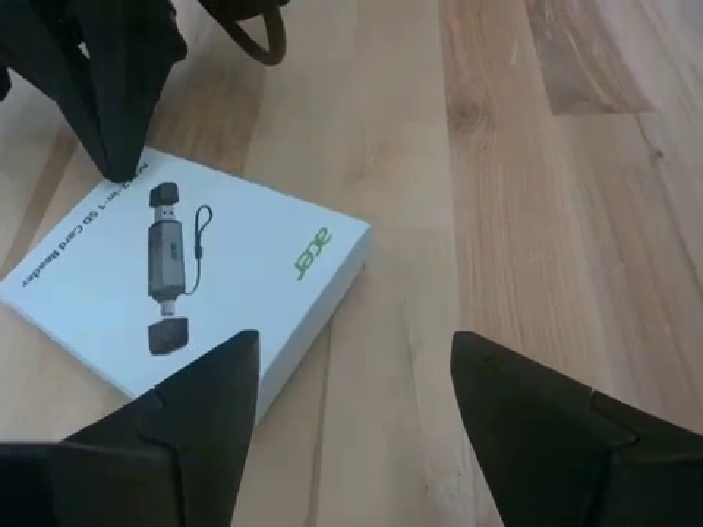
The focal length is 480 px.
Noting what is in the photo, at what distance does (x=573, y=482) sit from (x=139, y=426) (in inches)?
2.33

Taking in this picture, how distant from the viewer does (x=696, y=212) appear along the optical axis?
0.18 meters

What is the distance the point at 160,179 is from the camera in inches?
7.31

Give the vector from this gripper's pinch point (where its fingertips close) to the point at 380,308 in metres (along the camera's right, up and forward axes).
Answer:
(0.008, 0.003, 0.056)

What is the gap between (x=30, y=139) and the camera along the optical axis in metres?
0.23

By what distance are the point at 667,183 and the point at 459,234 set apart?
0.08 meters

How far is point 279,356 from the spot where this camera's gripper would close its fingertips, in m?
0.04

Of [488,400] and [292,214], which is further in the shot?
[292,214]

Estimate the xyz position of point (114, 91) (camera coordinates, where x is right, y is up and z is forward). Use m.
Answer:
(-0.094, 0.068, 0.179)

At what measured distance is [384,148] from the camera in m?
0.20

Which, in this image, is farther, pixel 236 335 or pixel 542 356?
pixel 542 356

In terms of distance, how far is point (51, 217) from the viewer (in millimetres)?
198

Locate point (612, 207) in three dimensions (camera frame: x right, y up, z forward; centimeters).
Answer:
(9.5, 2.1, 18.2)

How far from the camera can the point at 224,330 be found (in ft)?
0.48

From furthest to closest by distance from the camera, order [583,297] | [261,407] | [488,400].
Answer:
[583,297] > [261,407] > [488,400]

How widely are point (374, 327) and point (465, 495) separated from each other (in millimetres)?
56

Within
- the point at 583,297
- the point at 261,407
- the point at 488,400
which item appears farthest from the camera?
the point at 583,297

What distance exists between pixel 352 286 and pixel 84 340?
0.09 metres

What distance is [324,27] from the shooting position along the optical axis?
0.841ft

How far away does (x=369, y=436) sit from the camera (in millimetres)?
143

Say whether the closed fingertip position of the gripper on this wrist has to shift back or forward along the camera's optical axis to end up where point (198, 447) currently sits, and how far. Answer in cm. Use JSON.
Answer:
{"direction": "back", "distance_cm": 4.5}

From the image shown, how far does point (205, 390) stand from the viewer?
2.84 inches

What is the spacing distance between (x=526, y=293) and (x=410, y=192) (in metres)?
0.06

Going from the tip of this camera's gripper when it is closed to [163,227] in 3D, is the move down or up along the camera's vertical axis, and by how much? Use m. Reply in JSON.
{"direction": "up", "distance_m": 0.032}

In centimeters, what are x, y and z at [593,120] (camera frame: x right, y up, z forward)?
(10.0, 5.9, 20.5)

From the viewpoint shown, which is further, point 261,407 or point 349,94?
point 349,94

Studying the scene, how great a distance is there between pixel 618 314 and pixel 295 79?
6.85 inches
